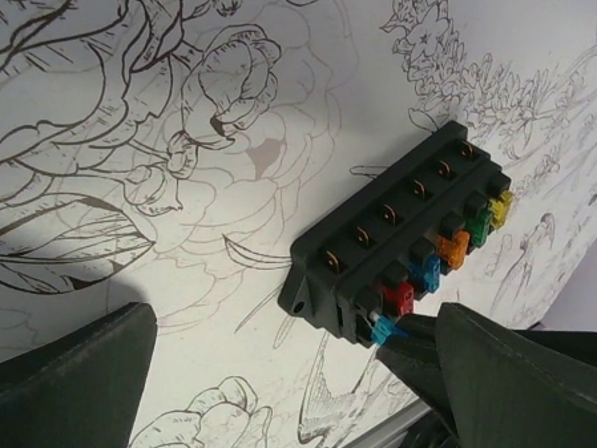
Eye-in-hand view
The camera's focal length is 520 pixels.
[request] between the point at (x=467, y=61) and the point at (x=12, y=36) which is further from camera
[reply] point at (x=467, y=61)
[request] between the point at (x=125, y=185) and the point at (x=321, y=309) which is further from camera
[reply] point at (x=321, y=309)
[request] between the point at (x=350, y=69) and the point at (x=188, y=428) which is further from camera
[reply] point at (x=188, y=428)
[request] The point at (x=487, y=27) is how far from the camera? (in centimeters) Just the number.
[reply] 20.5
